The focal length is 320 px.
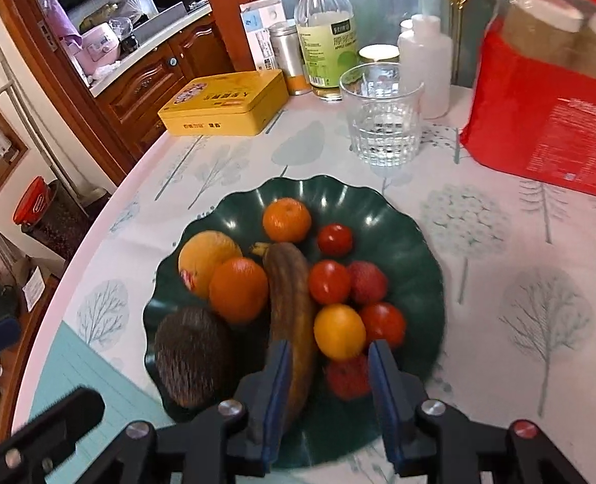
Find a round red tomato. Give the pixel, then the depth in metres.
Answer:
(328, 281), 0.201 metres

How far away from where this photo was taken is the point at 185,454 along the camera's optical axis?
6.2cm

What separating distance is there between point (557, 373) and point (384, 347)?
17.9 cm

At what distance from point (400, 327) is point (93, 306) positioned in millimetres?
332

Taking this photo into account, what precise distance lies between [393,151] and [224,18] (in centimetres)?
39.4

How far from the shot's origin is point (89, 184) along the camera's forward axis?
4.017 feet

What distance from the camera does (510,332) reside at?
0.619 ft

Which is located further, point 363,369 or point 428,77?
point 428,77

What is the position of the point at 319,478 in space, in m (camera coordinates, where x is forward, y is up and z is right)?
(0.169, -0.161, 0.011)

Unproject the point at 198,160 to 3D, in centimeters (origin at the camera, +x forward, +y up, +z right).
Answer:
(39.8, 11.0, -13.6)

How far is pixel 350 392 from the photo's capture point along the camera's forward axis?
0.583 ft

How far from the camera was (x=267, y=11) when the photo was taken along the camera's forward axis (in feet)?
1.267

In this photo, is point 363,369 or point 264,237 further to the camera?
point 264,237

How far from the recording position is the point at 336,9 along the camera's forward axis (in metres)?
0.303

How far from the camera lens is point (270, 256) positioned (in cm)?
23.6

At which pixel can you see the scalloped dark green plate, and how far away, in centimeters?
[410,242], 22.9 centimeters

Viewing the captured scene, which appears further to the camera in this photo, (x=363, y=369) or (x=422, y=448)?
(x=363, y=369)

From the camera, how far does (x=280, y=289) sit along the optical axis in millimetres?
213

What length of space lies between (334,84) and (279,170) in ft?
0.492
